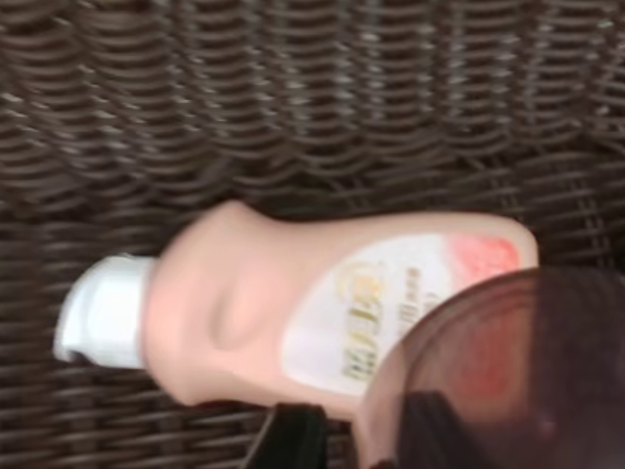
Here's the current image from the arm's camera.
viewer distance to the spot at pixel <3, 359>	25.2 cm
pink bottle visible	true
